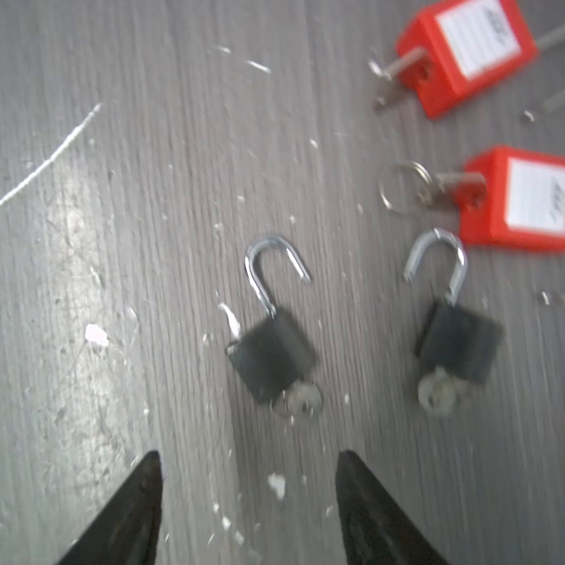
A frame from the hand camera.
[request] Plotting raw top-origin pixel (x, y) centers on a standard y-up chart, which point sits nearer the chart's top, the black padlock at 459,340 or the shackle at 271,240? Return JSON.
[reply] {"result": "the black padlock"}
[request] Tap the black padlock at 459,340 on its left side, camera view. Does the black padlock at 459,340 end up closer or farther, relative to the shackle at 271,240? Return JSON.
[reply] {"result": "farther"}
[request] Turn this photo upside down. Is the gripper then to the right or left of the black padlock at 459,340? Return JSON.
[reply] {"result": "right"}
